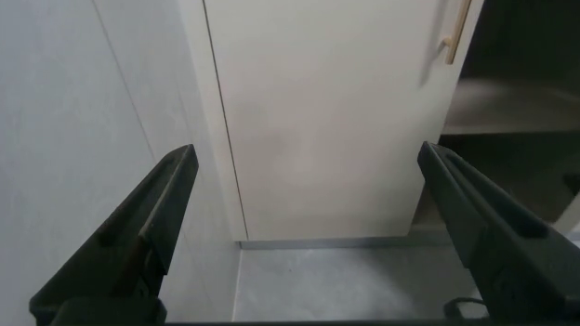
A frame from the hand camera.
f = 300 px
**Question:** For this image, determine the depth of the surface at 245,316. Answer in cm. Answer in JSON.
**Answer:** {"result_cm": 70.9}

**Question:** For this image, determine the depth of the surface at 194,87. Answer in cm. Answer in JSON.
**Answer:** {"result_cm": 44.8}

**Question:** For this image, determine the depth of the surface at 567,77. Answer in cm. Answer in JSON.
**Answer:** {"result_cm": 51.3}

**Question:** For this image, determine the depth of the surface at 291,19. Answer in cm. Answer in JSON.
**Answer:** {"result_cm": 42.3}

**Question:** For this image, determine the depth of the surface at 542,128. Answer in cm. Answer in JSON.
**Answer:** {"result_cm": 58.3}

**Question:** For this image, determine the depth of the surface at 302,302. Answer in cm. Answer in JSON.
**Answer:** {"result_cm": 73.6}

